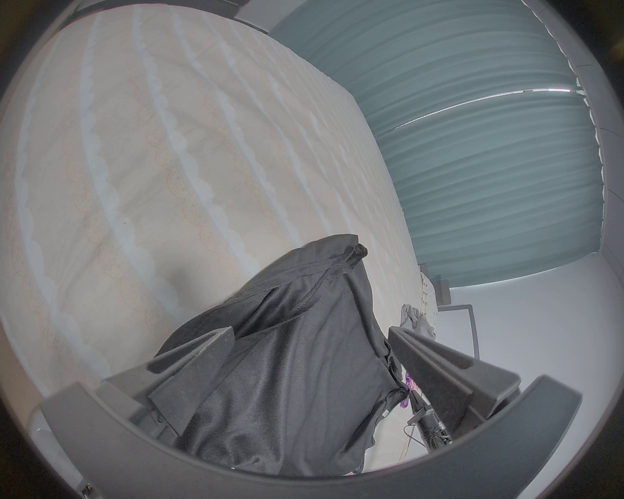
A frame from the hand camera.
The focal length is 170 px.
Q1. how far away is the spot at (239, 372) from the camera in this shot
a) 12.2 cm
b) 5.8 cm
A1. a) 12.2 cm

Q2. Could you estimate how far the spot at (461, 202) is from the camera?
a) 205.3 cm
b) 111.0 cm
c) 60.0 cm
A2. b) 111.0 cm

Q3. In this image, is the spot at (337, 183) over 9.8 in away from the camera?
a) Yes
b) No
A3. a) Yes

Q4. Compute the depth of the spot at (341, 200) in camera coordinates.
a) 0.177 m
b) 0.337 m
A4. b) 0.337 m

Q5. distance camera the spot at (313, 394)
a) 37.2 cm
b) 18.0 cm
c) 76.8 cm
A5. b) 18.0 cm

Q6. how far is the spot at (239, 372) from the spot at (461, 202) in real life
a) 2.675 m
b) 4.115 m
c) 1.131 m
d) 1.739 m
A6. d) 1.739 m

